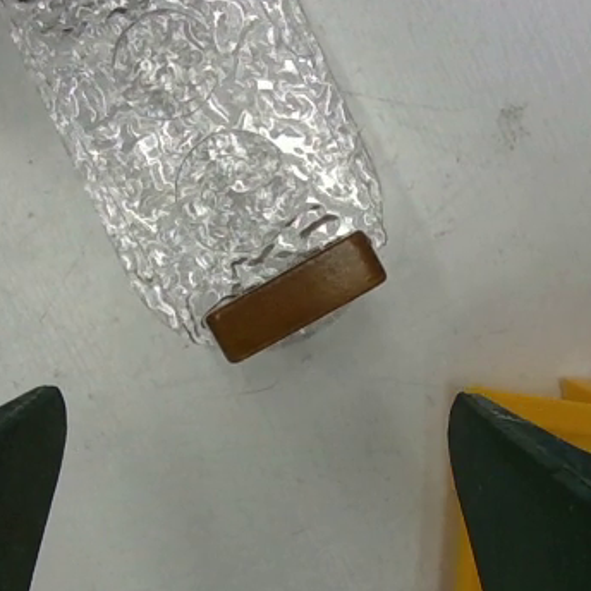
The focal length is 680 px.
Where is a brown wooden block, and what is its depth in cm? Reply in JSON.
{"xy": [342, 272], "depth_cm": 21.6}
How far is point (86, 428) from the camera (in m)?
0.307
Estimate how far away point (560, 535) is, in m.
0.094
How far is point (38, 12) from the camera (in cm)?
22.6
